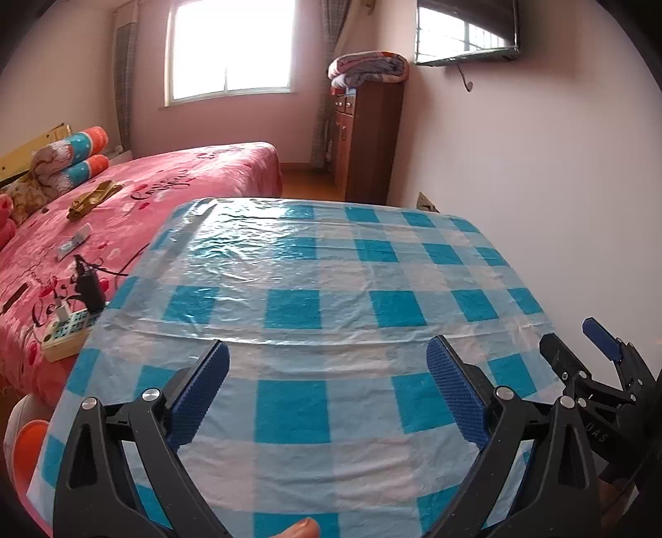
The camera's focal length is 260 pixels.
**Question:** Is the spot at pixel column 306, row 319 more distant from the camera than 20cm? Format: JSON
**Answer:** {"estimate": true}

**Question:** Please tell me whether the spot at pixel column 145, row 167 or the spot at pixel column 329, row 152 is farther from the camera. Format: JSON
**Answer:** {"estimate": "spot at pixel column 329, row 152"}

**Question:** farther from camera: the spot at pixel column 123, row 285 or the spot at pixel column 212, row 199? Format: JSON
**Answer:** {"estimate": "spot at pixel column 212, row 199"}

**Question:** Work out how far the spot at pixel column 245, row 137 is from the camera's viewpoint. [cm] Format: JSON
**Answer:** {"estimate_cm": 230.7}

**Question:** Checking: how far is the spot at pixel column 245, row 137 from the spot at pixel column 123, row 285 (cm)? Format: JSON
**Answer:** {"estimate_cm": 257.9}

